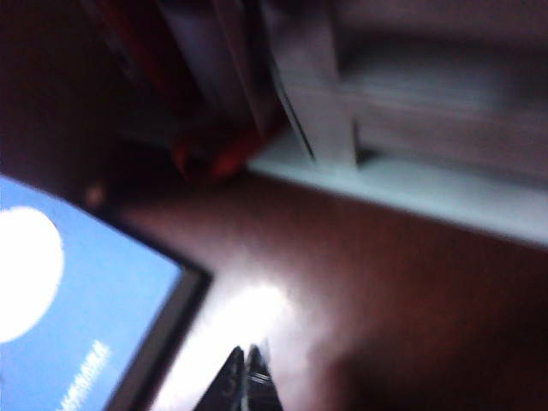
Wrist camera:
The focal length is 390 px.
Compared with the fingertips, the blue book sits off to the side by 6.6cm to the left.
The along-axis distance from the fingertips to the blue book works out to 5.1cm.
